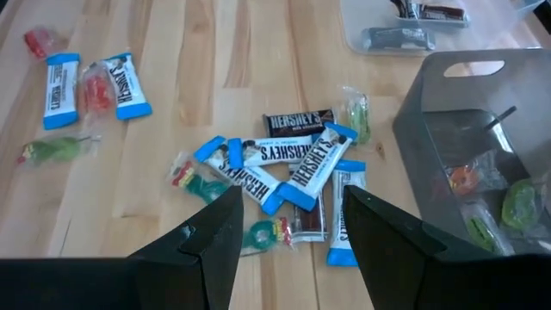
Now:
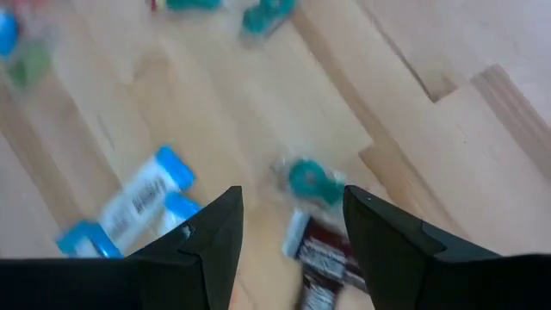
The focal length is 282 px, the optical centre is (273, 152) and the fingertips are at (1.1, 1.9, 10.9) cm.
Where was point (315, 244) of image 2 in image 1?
out of view
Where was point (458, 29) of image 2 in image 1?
out of view
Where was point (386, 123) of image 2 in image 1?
out of view
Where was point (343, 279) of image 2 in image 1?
out of view
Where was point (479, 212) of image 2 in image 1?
out of view
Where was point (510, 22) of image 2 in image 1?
out of view
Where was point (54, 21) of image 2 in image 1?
[101, 139]
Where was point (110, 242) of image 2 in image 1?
out of view
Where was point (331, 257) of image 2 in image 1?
out of view
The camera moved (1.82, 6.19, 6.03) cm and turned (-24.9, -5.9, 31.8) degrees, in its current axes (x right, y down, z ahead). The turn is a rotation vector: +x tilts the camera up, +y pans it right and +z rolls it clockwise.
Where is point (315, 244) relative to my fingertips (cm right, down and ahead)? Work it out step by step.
Same point in image 1: out of view, so can't triangulate
Depth ≈ 18.4 cm
Right of the camera = (x − centre x) × depth / focal length = (315 − 273) × 18.4 / 282 = 2.7 cm
Down from the camera = (y − centre y) × depth / focal length = (244 − 152) × 18.4 / 282 = 6.0 cm
From the fingertips = (right, down, depth) − fingertips = (2.7, 6.0, 18.4) − (1.1, 1.9, 10.9) = (1.6, 4.1, 7.5) cm
Between the fingers? no
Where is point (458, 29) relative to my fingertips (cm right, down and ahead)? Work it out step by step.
Same point in image 1: out of view, so can't triangulate
Depth ≈ 17.4 cm
Right of the camera ≈ 11.6 cm
Down from the camera ≈ -7.7 cm
From the fingertips = (right, down, depth) − fingertips = (11.6, -7.7, 17.4) − (1.1, 1.9, 10.9) = (10.5, -9.6, 6.5) cm
Between the fingers? no
